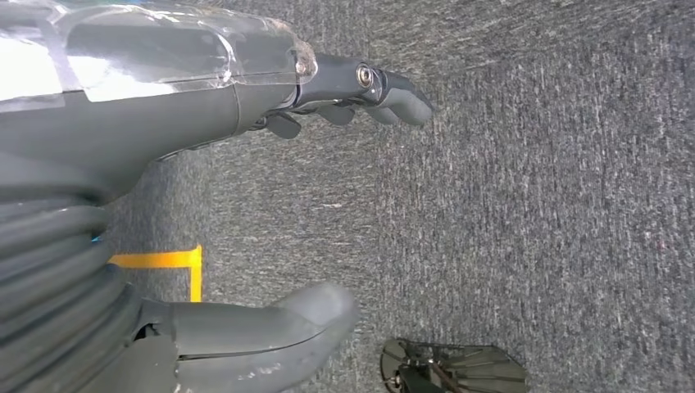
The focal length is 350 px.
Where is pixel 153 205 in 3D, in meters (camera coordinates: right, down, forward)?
(-0.428, 0.027, 0.774)

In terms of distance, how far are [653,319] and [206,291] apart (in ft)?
2.077

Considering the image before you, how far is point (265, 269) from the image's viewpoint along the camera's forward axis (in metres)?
0.581

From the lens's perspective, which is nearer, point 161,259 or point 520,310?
point 520,310

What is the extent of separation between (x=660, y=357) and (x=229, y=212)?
610mm

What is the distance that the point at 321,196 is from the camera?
1.790ft

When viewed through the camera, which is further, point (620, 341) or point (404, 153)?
point (404, 153)

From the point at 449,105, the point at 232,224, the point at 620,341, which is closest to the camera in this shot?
the point at 620,341

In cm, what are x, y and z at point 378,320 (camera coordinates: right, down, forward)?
(4.0, 16.7, 46.3)

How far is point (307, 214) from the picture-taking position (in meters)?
0.554

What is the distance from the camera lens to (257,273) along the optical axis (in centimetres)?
58.8

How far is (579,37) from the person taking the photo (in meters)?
0.395

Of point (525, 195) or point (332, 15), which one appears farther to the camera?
point (332, 15)

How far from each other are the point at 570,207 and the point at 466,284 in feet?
0.459

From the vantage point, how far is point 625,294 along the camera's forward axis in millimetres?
338

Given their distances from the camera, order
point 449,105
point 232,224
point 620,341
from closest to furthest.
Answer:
point 620,341, point 449,105, point 232,224

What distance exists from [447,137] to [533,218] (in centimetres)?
14.3

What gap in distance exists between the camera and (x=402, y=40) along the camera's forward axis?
1.693ft

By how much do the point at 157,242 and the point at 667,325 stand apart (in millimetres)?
815

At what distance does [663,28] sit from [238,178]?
2.015 feet

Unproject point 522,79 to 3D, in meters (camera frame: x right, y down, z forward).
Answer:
(0.209, -0.137, 0.421)

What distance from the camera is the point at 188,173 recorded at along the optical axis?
728 mm

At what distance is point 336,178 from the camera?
538 mm
